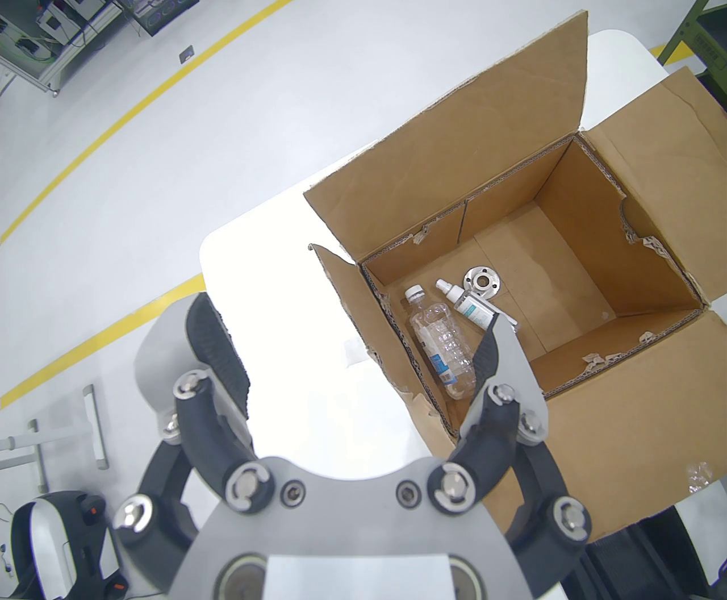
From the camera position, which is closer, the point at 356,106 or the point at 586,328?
the point at 586,328

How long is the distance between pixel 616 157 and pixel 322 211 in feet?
1.11

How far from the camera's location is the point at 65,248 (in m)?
1.73

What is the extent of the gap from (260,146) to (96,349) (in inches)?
59.38

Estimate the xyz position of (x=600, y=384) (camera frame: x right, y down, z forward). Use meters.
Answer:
(0.245, 0.082, 0.257)

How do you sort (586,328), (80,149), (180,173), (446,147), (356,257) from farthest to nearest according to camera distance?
(80,149)
(180,173)
(586,328)
(356,257)
(446,147)

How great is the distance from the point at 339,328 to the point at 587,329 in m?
0.40

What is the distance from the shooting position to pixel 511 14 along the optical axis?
112.2 cm

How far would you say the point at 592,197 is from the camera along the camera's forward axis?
0.33 m

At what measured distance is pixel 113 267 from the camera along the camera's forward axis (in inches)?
61.55

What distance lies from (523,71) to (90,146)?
2.79 metres

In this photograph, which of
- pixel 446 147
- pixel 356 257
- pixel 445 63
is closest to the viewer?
pixel 446 147

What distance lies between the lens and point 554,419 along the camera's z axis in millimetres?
261

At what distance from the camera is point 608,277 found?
37.4cm

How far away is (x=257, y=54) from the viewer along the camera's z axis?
1494 mm

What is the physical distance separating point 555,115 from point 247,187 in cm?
139.4

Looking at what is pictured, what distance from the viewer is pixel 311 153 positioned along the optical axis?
129.7cm

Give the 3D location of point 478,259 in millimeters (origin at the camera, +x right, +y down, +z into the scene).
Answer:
(211, -75, 459)

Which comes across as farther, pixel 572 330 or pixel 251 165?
pixel 251 165

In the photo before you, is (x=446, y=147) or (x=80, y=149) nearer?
(x=446, y=147)

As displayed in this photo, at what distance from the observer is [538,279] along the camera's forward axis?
0.43m

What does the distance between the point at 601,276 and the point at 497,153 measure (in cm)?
26.3

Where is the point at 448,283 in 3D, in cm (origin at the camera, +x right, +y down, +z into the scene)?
(15.6, -3.2, 45.0)
